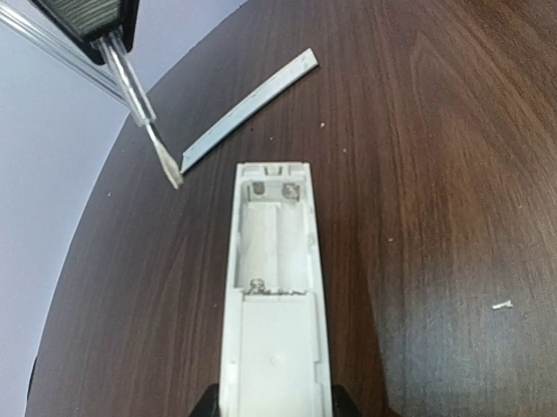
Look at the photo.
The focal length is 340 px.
Kindly provide the distance between the surface at [290, 54] and the surface at [472, 413]. I need it in metres. Number only.
Answer: 0.276
How far is the surface at [290, 54] from me, looking through this camera in metres? Number only.
Answer: 0.268
Okay, how far behind the surface at [472, 413] does the surface at [46, 62] sit in metres? Number only.
Answer: 0.543
Which object lies further away from the lens, the surface at [338, 9] or the surface at [180, 112]?
Answer: surface at [180, 112]
How far is the surface at [334, 290] from where the picture was taken in metres? Number only.
Answer: 0.129
